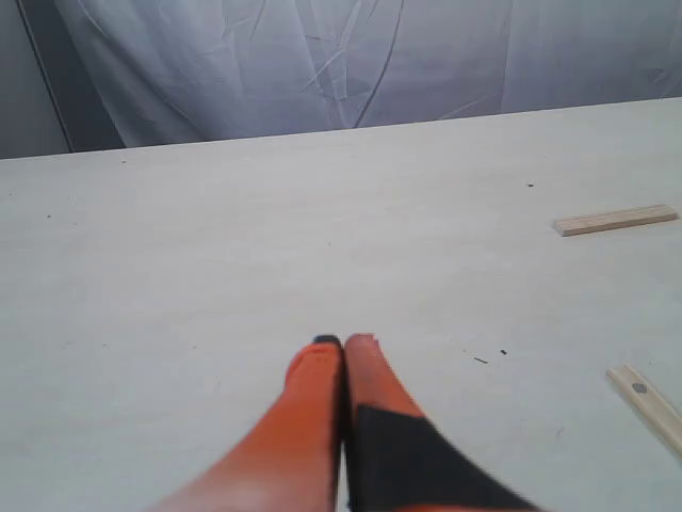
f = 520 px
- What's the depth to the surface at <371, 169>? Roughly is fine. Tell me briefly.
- Approximately 59cm.
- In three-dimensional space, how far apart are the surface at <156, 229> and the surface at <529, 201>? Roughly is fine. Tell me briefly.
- Roughly 36cm in a straight line.
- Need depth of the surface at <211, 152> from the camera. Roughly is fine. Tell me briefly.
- Depth: 65cm.
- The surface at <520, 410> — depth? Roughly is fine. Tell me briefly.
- 31cm from the camera.
